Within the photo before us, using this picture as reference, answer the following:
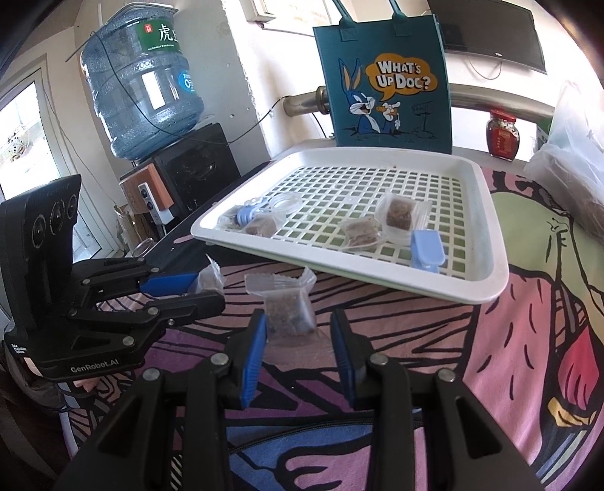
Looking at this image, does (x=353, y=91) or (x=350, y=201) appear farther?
(x=353, y=91)

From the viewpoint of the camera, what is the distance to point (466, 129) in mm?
464

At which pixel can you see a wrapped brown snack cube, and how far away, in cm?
[210, 281], 14.5 cm

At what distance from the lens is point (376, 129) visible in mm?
411

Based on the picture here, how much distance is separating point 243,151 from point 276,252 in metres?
0.498

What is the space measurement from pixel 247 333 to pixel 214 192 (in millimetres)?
494

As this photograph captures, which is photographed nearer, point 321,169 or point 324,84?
point 321,169

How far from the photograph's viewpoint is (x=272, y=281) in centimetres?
12.2

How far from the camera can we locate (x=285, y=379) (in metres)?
0.135

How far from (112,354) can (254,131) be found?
56.6 cm

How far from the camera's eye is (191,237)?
31.3cm

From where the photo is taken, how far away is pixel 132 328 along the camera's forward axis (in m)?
0.103

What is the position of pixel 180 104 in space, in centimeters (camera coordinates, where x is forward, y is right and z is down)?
(37.6, -25.9, -32.7)

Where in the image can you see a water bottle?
[140,87]

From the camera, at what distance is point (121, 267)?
0.151 metres

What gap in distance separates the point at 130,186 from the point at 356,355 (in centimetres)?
59.8

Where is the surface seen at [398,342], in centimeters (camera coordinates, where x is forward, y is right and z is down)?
(13.6, 6.5, 5.8)

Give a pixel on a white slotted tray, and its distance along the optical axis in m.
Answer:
(498,264), 0.112 m

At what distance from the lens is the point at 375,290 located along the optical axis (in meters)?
0.173

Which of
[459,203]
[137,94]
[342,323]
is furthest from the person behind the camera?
[137,94]
